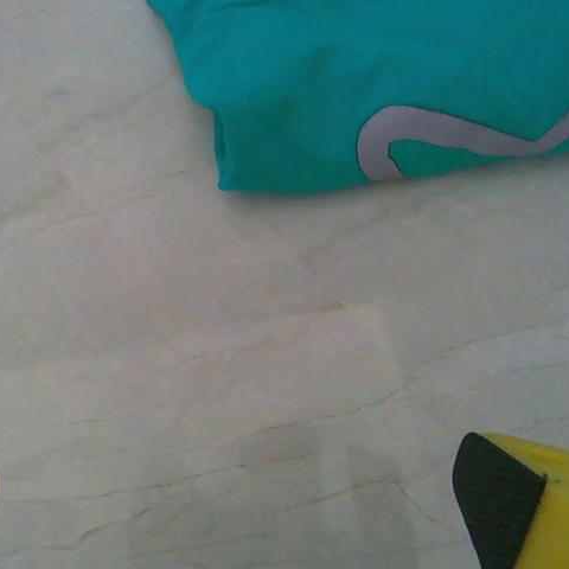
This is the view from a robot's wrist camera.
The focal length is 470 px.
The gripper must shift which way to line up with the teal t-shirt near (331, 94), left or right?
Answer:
right
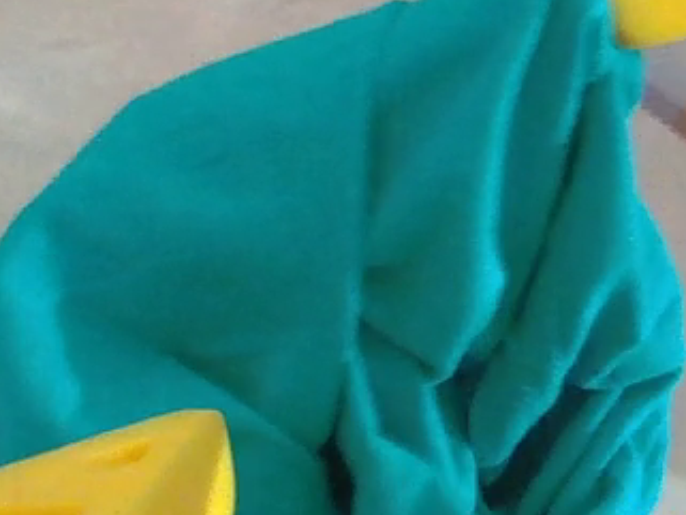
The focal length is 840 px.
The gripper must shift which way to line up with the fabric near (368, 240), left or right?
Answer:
left
